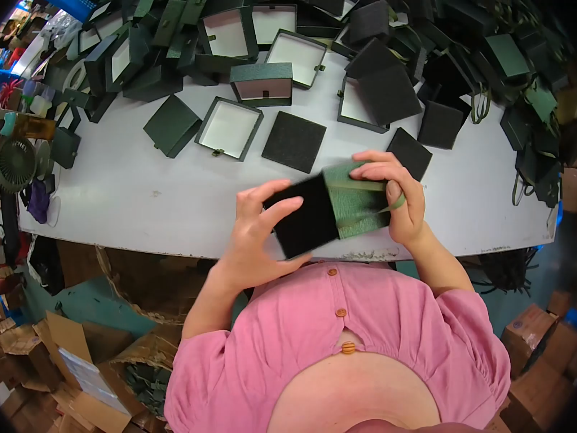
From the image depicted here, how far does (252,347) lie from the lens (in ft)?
0.69

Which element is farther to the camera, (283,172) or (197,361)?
(283,172)

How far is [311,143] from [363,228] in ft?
0.53

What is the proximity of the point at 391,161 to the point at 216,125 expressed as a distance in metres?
0.29

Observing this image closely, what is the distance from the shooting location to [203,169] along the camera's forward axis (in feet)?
1.18

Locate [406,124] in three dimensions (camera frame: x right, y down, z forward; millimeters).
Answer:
(220, -170, 344)

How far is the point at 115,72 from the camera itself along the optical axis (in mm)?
242

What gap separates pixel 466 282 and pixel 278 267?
1.064 ft

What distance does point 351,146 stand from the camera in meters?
0.35

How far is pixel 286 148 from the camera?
346mm

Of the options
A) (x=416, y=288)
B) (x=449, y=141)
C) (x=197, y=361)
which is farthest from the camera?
(x=449, y=141)

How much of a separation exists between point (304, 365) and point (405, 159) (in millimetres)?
350

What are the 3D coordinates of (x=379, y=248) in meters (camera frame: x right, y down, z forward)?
(0.165, 0.058, 0.377)

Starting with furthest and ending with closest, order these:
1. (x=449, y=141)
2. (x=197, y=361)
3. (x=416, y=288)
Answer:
1. (x=449, y=141)
2. (x=416, y=288)
3. (x=197, y=361)

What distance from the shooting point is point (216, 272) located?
0.28 meters

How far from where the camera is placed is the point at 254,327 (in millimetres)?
241

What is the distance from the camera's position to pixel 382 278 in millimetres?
263

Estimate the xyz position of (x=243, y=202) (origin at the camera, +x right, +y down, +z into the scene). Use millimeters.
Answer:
(-54, -17, 263)

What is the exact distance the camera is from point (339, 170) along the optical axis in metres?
0.27

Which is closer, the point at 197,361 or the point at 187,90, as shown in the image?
the point at 197,361

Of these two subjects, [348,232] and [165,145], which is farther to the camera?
[165,145]

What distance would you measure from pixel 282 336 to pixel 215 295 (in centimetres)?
11.7

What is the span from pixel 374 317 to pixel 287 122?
310 millimetres
